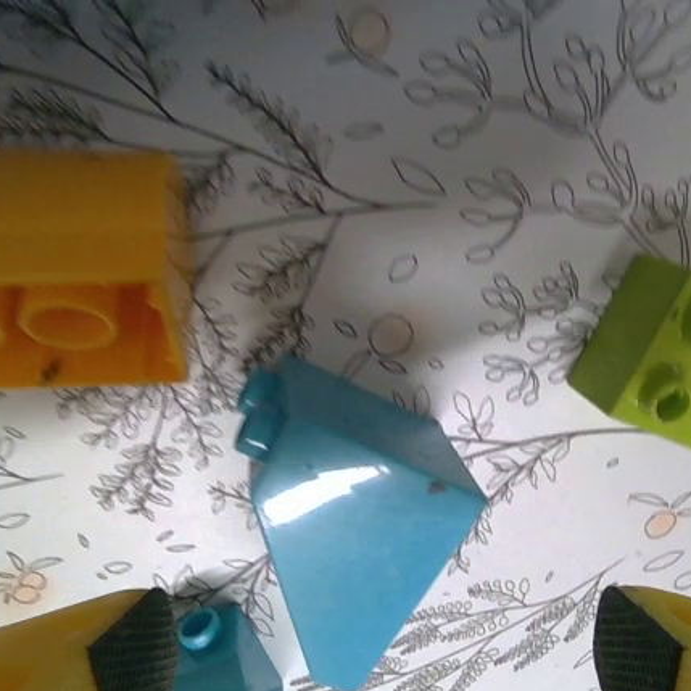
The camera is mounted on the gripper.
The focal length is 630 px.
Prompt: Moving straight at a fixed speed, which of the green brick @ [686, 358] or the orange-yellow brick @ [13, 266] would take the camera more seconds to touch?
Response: the green brick

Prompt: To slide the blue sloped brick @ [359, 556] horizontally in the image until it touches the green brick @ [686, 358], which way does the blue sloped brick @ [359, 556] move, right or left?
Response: right

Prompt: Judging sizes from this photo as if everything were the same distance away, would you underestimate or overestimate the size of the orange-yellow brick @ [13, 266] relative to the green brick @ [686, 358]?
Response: overestimate

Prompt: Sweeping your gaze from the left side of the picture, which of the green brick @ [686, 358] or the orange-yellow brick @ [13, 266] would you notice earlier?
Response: the orange-yellow brick

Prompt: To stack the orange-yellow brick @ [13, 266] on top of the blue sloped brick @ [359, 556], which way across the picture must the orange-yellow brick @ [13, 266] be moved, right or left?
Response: right

